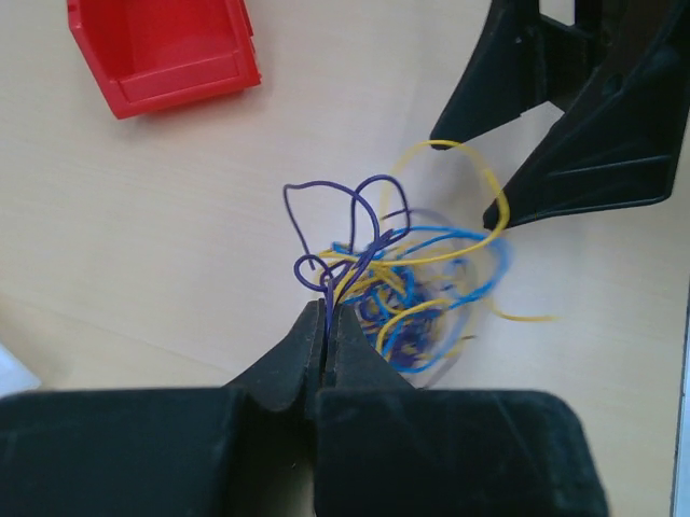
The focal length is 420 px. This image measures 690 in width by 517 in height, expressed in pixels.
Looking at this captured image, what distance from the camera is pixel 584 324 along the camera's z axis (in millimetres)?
297

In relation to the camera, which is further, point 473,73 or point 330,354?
point 473,73

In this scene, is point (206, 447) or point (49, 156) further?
point (49, 156)

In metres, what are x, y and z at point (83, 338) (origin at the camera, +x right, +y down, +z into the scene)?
(-0.195, 0.055, 0.308)

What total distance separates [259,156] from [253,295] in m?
0.118

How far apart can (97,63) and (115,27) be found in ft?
0.243

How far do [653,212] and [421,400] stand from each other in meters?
0.371

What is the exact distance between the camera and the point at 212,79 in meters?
0.331

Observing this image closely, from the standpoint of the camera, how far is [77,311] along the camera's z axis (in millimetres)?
314

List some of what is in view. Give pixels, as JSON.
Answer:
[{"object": "cables", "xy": [415, 291]}]

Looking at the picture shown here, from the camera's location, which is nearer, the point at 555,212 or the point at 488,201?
the point at 555,212

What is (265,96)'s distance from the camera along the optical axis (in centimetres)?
36.6

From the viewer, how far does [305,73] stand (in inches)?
14.63

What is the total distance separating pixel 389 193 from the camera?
0.334m

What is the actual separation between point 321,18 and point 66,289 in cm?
32.1

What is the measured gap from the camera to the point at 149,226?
1.093ft

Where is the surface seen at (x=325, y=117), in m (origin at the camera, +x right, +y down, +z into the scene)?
(-0.020, -0.125, 0.357)

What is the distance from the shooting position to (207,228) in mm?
331
